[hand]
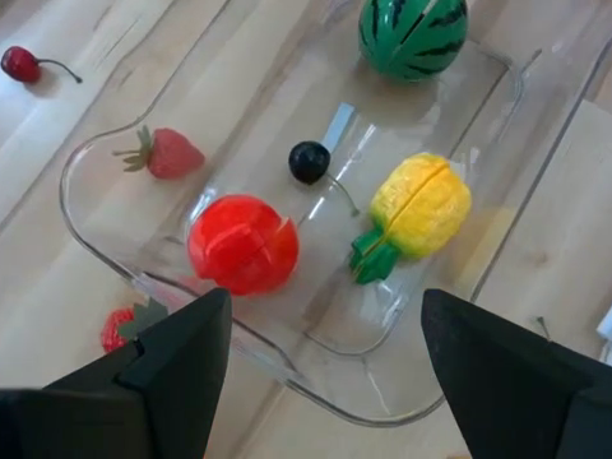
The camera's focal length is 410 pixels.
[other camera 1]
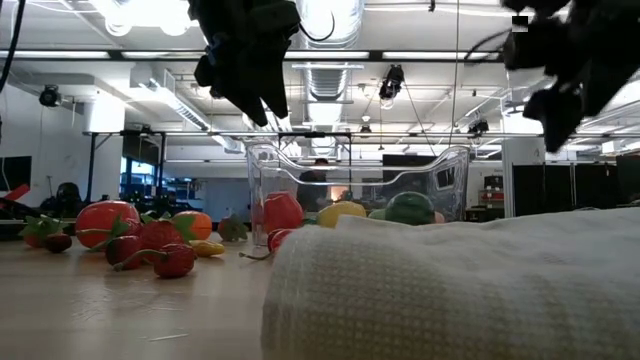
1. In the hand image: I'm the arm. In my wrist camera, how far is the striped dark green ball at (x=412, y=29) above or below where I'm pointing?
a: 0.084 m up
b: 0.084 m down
a
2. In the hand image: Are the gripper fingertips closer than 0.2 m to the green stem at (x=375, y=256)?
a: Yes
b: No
a
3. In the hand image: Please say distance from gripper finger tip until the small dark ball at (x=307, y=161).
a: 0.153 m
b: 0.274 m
a
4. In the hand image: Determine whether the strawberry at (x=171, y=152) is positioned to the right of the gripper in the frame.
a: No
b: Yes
a
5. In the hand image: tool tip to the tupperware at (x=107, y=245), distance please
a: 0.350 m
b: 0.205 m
b
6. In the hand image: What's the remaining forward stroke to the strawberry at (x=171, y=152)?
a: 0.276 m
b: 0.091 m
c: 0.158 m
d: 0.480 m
c
